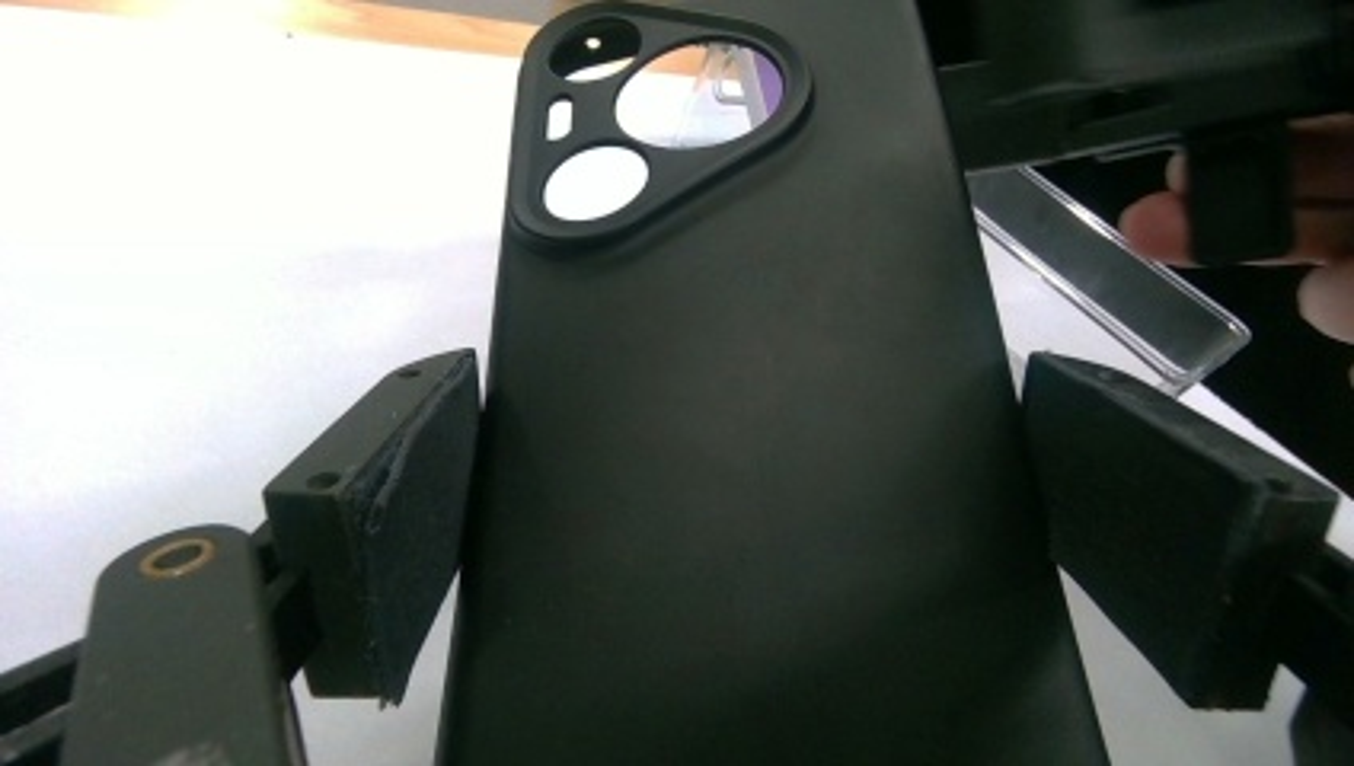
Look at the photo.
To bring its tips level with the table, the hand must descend 8.9 cm.
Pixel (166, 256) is 0.0 cm above the table.
